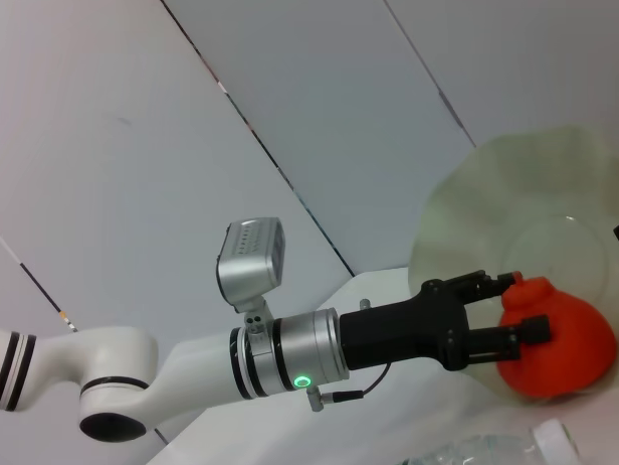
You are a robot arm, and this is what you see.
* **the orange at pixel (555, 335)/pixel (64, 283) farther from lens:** pixel (64, 283)
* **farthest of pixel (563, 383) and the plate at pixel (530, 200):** plate at pixel (530, 200)
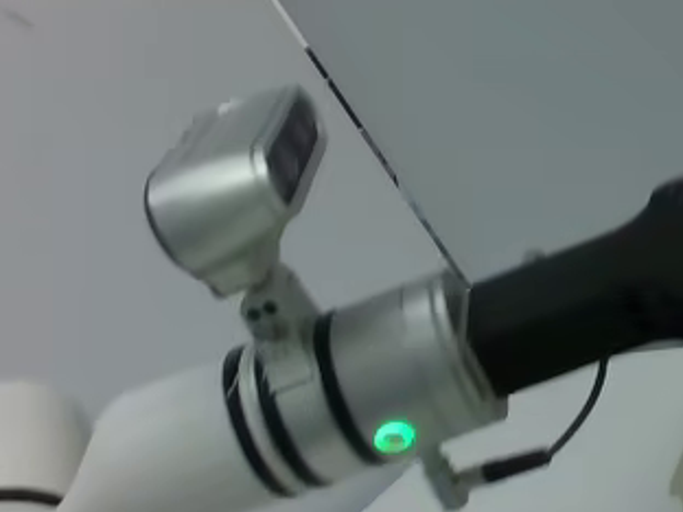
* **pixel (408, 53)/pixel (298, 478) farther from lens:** pixel (408, 53)
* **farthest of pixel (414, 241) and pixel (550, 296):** pixel (414, 241)
